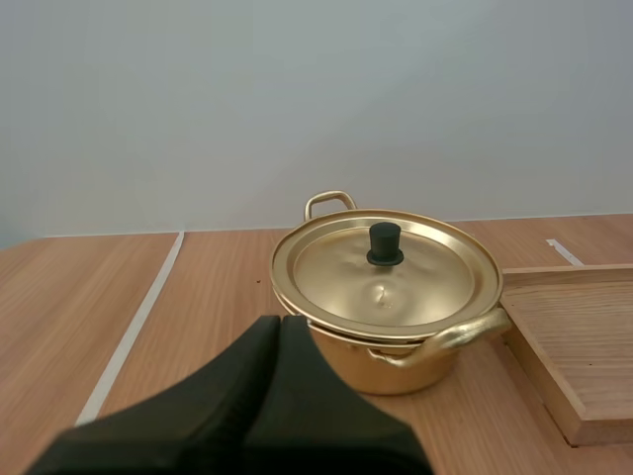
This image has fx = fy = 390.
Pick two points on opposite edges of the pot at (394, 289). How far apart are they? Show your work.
Real size ≈ 18.7 cm
Opposite edges: (319, 194), (453, 364)
Size in the image = √((453 - 319)² + (364 - 194)²) = 216 px
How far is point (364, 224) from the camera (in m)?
0.355
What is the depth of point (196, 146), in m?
0.443
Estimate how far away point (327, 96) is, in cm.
42.3
